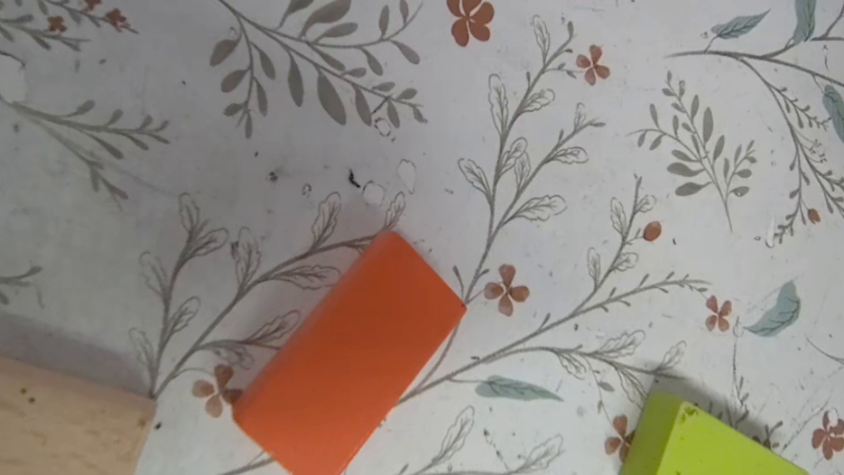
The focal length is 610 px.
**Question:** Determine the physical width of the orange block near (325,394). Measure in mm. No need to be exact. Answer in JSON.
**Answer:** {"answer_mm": 31}

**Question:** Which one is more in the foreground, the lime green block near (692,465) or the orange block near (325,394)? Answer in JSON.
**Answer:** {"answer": "orange block"}

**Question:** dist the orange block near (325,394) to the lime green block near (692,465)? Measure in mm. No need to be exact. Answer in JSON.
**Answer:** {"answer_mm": 119}

